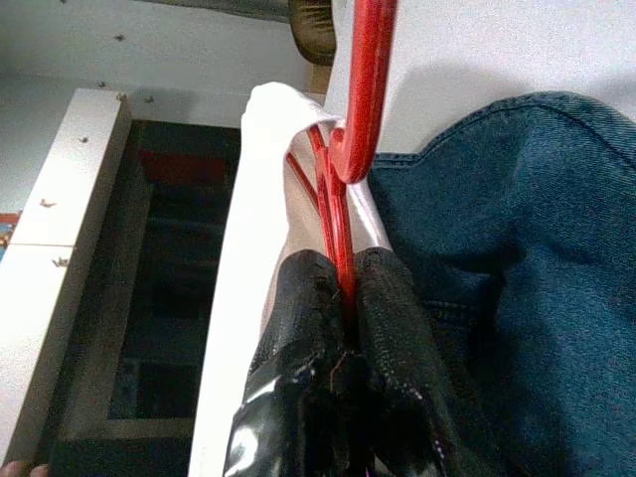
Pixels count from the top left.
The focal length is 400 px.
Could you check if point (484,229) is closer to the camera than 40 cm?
Yes.
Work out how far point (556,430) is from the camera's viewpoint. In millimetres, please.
139 mm.
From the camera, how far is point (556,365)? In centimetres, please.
14.2 cm.
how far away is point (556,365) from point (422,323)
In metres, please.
0.105 m.
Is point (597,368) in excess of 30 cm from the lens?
No.
